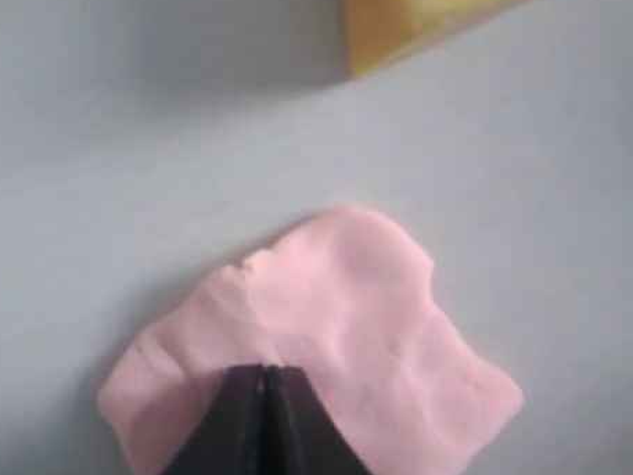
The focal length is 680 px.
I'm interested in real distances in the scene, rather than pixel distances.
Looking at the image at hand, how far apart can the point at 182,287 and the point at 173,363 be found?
14mm

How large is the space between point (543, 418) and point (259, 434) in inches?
2.81

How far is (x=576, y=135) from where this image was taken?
13.5 centimetres

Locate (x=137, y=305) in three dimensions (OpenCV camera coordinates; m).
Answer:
(-0.033, 0.013, 0.124)

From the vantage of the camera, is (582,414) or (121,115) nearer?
(121,115)

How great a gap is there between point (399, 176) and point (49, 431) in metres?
0.081

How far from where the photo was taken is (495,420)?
0.441ft

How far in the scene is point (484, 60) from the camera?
130 mm

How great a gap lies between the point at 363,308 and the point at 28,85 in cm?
7.2

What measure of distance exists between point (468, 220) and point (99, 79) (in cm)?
7.3

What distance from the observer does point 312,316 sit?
12.4cm

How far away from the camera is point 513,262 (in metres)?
0.135

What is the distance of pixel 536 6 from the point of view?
0.131m

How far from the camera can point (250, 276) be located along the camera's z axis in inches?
4.78

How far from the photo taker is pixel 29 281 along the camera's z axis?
12.1cm

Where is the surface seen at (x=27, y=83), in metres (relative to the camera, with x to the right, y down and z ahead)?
(-0.051, -0.027, 0.117)

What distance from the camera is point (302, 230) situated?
4.98 inches

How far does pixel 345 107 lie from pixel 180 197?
0.035m

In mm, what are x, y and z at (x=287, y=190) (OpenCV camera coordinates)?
(-5, -9, 127)
